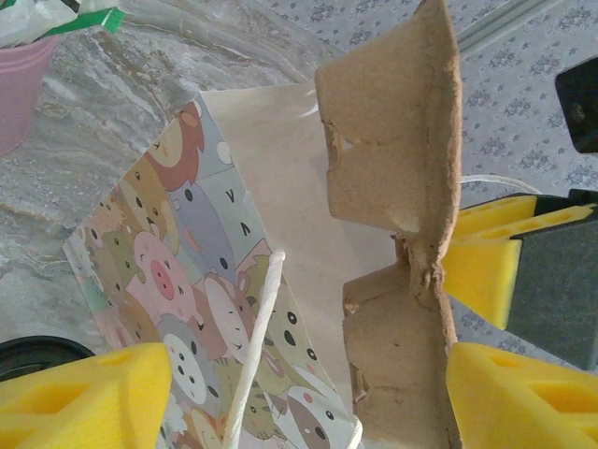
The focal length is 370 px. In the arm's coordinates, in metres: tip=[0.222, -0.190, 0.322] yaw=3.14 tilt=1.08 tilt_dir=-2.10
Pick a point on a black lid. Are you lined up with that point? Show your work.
Black lid: pixel (25, 355)
Where the gripper would land if it went straight down: (55, 378)
Gap right in the picture ≈ -0.038 m
Gap up in the picture ≈ 0.010 m
Picture right, in the arm's axes = (cos(yaw), sin(yaw)) = (cos(3.14), sin(3.14)) = (-1.000, 0.002)
Picture up, in the arm's axes = (-sin(yaw), cos(yaw)) = (-0.002, -1.000)
Move = gap right * picture right + gap up * picture up = -0.038 * (-1.000, 0.002) + 0.010 * (-0.002, -1.000) = (0.038, -0.010) m
New position = tip + move = (0.222, -0.190) + (0.038, -0.010) = (0.260, -0.200) m
Distance to move = sqrt(0.038^2 + (-0.010)^2) = 0.039 m
Lined up (within 0.02 m)? 0.039 >= 0.02, so no
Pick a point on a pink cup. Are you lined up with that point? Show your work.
Pink cup: pixel (23, 65)
Where the gripper would land if it went straight down: (55, 378)
Gap right in the picture ≈ -0.085 m
Gap up in the picture ≈ 0.176 m
Picture right, in the arm's axes = (cos(yaw), sin(yaw)) = (cos(3.14), sin(3.14)) = (-1.000, 0.002)
Picture up, in the arm's axes = (-sin(yaw), cos(yaw)) = (-0.002, -1.000)
Move = gap right * picture right + gap up * picture up = -0.085 * (-1.000, 0.002) + 0.176 * (-0.002, -1.000) = (0.085, -0.176) m
New position = tip + move = (0.222, -0.190) + (0.085, -0.176) = (0.307, -0.366) m
Distance to move = sqrt(0.085^2 + (-0.176)^2) = 0.195 m
Lined up (within 0.02 m)? 0.195 >= 0.02, so no
